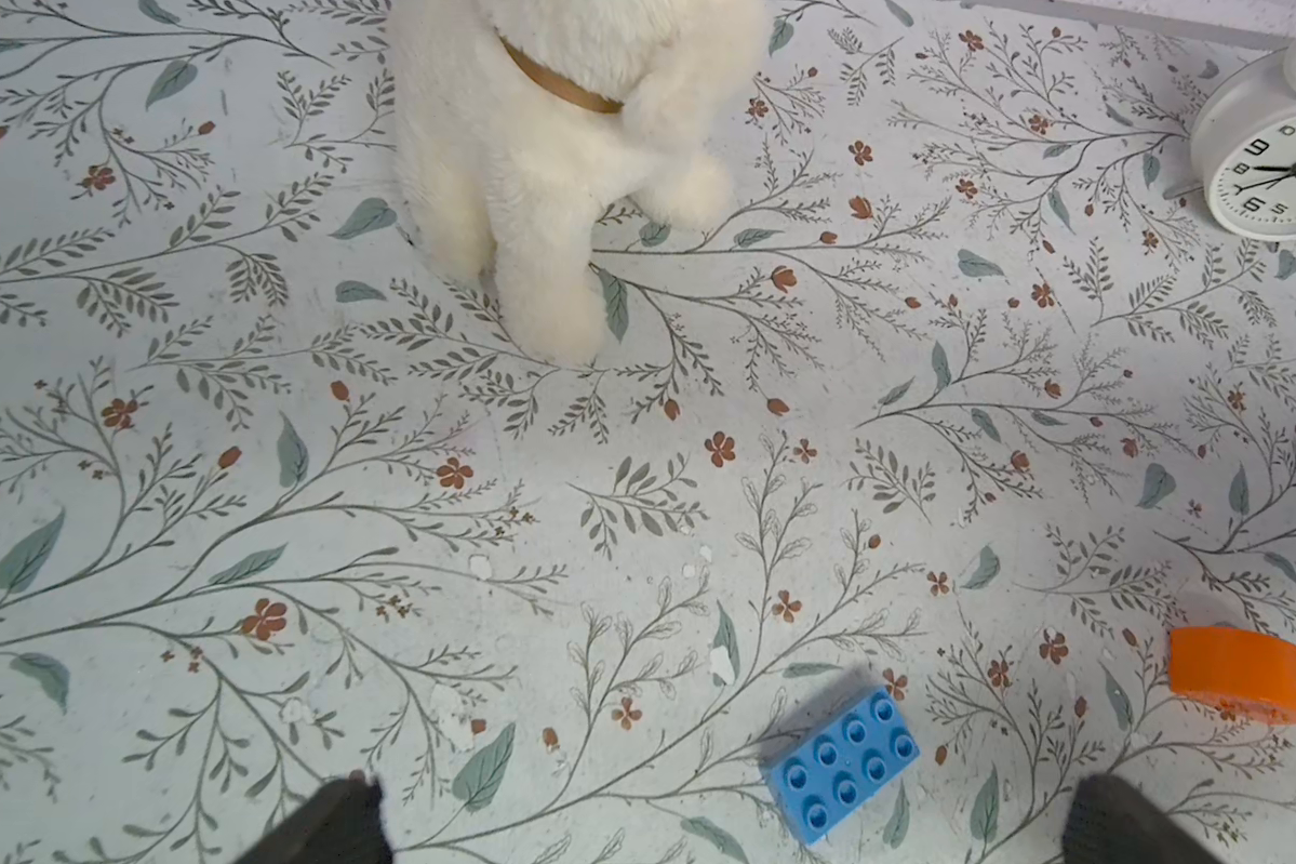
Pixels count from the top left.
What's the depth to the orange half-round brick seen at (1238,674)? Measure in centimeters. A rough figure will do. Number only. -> 36
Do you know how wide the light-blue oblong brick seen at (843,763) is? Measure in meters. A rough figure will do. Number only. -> 0.04
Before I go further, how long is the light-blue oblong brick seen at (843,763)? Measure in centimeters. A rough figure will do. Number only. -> 7
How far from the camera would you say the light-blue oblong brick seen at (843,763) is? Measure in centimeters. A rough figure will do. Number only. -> 31
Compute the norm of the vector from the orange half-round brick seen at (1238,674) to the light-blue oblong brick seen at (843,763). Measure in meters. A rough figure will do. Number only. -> 0.21
